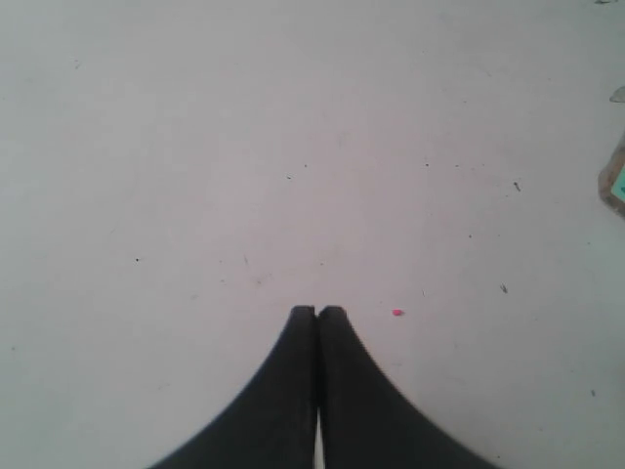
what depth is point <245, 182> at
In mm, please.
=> 319 mm
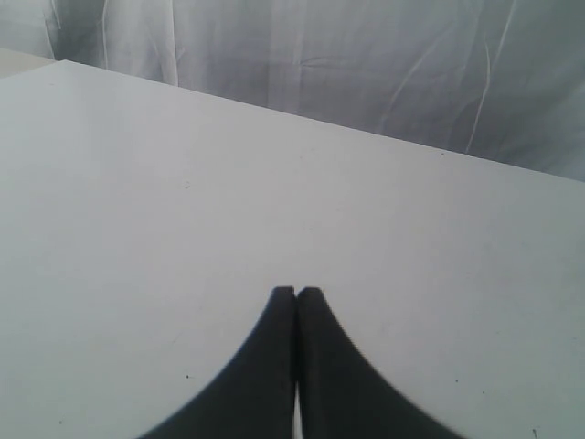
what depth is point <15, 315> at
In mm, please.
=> 328 mm
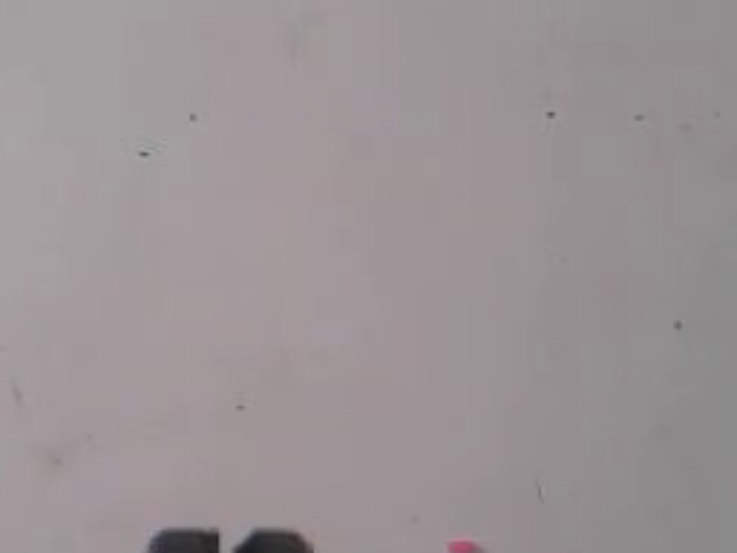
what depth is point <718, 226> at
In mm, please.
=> 298 mm
